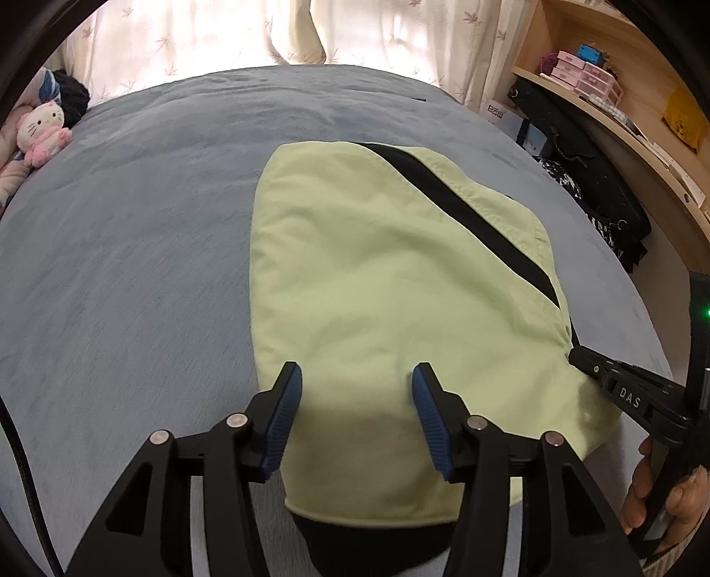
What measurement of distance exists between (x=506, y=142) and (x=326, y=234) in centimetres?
64.7

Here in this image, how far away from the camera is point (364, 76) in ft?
2.143

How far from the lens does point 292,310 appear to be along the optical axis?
0.141 m

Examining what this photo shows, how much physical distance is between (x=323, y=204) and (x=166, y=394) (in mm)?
164

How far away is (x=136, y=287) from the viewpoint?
0.175 metres

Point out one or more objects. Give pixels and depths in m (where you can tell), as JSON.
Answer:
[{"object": "black bag", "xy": [590, 177]}, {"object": "light green garment", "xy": [377, 275], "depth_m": 0.161}, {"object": "grey-blue bed cover", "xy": [132, 266], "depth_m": 0.185}, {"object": "plush toy", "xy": [42, 129]}, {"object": "wooden shelf", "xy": [645, 97]}]

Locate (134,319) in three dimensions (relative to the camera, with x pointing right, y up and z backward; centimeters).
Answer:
(-16.8, -1.5, -16.0)

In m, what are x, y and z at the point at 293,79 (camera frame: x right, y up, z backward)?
(-0.162, 0.598, -0.546)

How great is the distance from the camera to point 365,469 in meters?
0.103

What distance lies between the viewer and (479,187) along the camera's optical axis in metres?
0.238

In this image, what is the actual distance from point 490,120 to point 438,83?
0.979 feet

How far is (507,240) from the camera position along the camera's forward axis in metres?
0.223

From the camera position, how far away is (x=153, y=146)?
0.295 metres

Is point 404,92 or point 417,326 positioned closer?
point 417,326

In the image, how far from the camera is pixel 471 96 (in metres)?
0.878

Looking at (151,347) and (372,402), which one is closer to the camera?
(372,402)

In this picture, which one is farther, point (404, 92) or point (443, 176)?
point (404, 92)

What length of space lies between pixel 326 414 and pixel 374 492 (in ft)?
0.141
